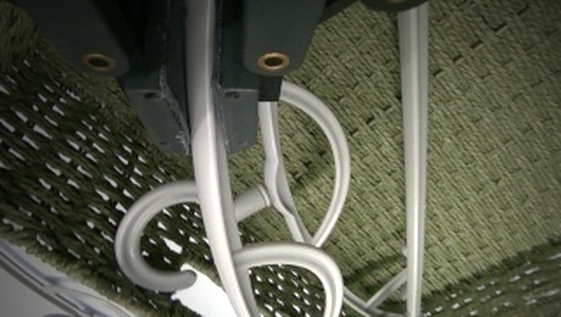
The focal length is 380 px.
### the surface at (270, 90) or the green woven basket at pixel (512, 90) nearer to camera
Out of the surface at (270, 90) and the green woven basket at pixel (512, 90), closest to the camera is the surface at (270, 90).

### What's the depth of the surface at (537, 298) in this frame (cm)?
Measured from the camera, the surface at (537, 298) is 30.0 centimetres away.

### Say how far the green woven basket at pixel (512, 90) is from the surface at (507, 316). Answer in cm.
The vector from the green woven basket at pixel (512, 90) to the surface at (507, 316) has a length of 17.4 centimetres.

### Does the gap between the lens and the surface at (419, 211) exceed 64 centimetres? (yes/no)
no

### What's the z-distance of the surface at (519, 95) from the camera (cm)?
From the viewpoint of this photo, the surface at (519, 95) is 24.6 centimetres away.

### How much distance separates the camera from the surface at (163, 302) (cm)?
From the lens, the surface at (163, 302) is about 19.6 centimetres away.

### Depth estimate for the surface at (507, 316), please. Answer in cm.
The range from the camera to the surface at (507, 316) is 30.6 centimetres.

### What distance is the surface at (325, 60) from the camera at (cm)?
The camera sees the surface at (325, 60) at a depth of 23.0 centimetres.

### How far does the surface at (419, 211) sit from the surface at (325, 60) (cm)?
The Euclidean distance from the surface at (325, 60) to the surface at (419, 211) measures 13.3 centimetres.

